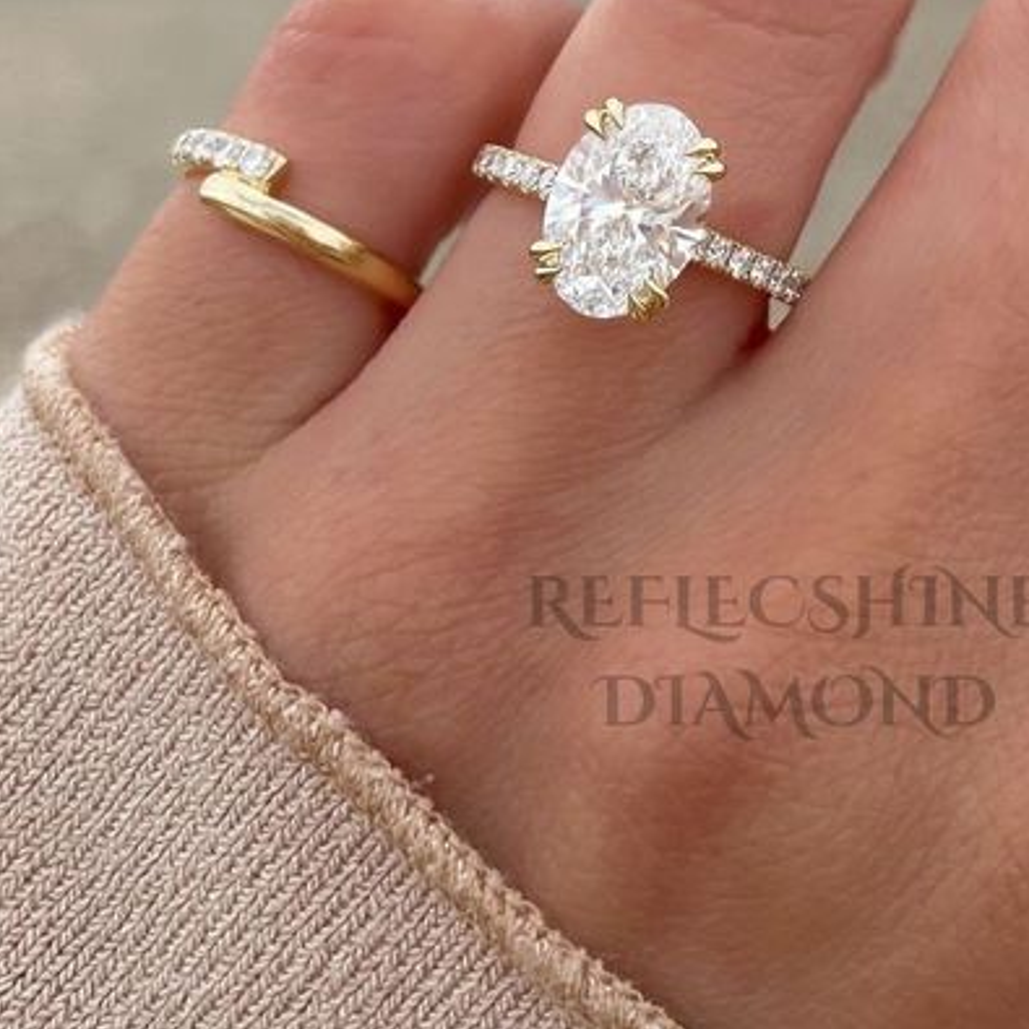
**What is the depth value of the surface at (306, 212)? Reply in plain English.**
The range from the camera to the surface at (306, 212) is 0.179 m.

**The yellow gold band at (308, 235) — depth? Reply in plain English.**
The yellow gold band at (308, 235) sits 0.178 m from the camera.

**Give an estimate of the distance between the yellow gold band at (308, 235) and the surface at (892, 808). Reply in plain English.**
The distance from the yellow gold band at (308, 235) to the surface at (892, 808) is 0.046 m.

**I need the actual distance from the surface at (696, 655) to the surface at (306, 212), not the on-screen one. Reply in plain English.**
The 3D distance between the surface at (696, 655) and the surface at (306, 212) comes to 0.035 m.

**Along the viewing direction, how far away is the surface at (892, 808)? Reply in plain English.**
Measured from the camera, the surface at (892, 808) is 0.169 m away.

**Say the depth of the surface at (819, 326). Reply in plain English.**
In camera coordinates, the surface at (819, 326) has a depth of 0.175 m.

